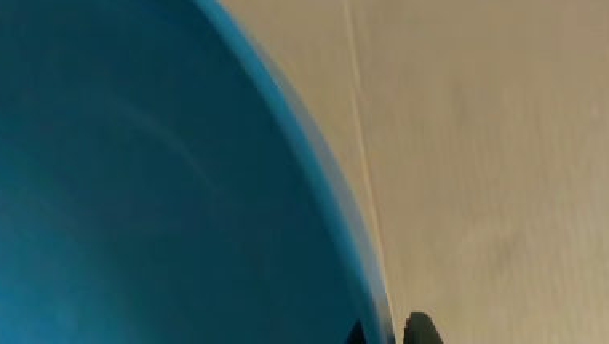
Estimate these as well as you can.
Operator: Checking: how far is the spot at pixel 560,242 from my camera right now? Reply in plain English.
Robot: 30.5 centimeters or so.
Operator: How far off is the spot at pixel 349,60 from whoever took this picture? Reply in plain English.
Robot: The camera is 36.8 centimeters from the spot at pixel 349,60.
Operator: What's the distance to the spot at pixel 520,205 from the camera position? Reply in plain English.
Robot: I'd say 31.6 centimeters.
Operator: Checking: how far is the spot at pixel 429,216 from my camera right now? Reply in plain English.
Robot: I'd estimate 34.9 centimeters.
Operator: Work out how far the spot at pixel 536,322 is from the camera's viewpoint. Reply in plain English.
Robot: Roughly 31.9 centimeters from the viewpoint.
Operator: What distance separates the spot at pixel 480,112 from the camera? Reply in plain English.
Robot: It's about 32.3 centimeters away.
